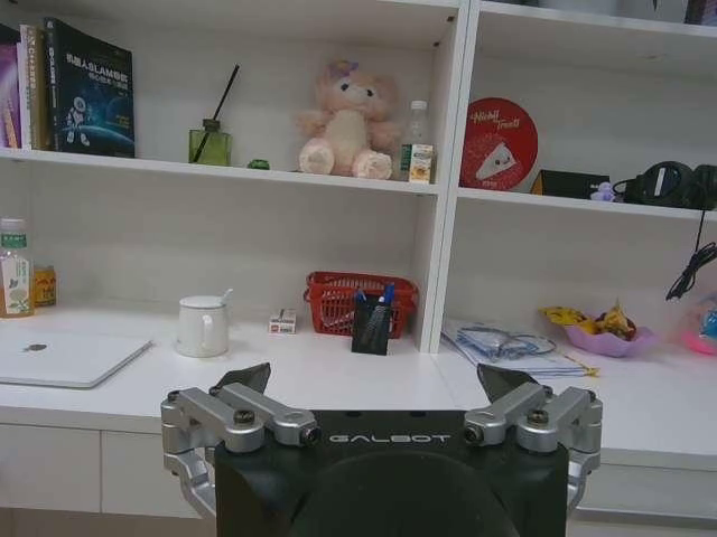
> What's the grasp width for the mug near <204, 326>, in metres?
I'd estimate 0.088m.
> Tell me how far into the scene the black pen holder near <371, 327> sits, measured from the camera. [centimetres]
It's 87.7cm away.
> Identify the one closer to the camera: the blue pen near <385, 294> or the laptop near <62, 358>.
The laptop, it seems.
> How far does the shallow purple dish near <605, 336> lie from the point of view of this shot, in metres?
I'd estimate 0.968m.
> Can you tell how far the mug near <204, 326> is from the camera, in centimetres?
Close to 76.8cm.
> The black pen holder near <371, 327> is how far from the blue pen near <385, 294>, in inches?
2.9in
